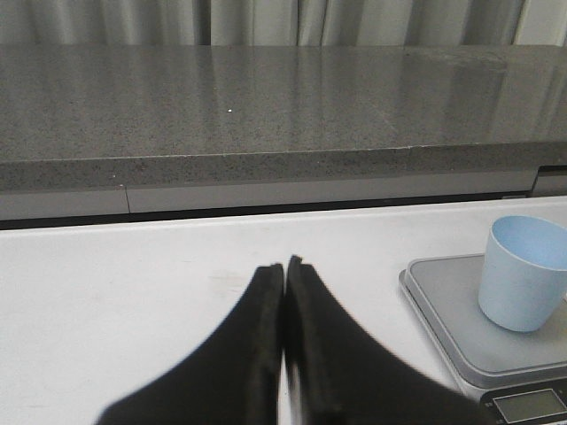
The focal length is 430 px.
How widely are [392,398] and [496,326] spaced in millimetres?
387

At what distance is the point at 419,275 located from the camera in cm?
45.1

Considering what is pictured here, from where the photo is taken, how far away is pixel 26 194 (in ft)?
1.784

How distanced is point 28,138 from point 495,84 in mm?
797

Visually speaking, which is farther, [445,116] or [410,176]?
[445,116]

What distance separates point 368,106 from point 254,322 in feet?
2.179

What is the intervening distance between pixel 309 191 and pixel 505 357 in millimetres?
315

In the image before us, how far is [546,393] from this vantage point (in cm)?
35.1

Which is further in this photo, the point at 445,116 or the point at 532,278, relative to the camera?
the point at 445,116

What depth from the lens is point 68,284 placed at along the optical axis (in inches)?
18.74

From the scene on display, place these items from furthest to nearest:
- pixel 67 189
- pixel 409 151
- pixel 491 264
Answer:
pixel 409 151
pixel 67 189
pixel 491 264

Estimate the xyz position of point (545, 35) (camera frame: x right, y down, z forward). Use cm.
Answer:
(70.5, -42.4, 118.2)

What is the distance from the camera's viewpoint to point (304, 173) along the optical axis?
57.6cm

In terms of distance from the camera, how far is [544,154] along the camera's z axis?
24.26 inches

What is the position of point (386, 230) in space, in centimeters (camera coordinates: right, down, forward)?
(13.7, 5.1, 58.1)

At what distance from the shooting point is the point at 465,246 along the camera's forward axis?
557 mm

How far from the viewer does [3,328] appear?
16.62 inches

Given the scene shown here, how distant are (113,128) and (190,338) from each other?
328 millimetres

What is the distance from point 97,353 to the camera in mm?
401

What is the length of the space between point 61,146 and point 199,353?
0.551 meters

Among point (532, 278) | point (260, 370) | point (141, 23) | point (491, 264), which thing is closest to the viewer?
point (260, 370)

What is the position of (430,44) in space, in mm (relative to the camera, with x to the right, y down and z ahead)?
(397, -404, 1191)
